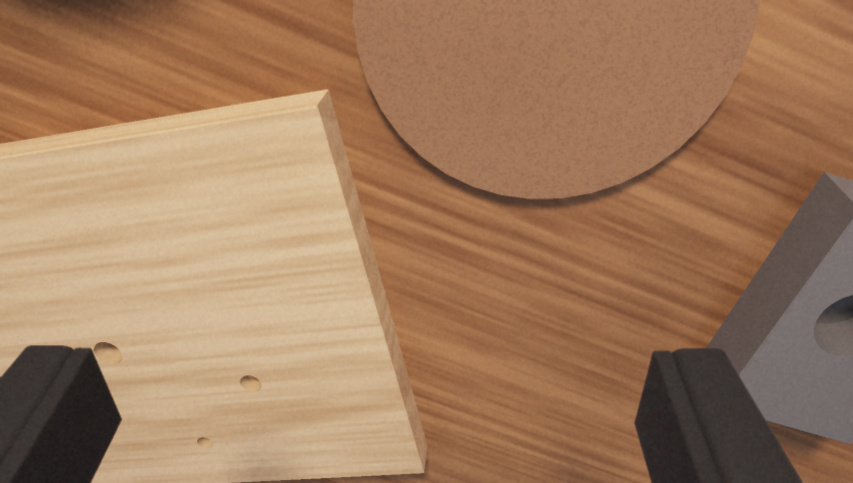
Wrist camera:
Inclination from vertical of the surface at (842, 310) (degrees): 90 degrees
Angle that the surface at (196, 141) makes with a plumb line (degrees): 90 degrees
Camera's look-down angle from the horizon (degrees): 58 degrees
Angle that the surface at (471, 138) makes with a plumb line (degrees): 90 degrees
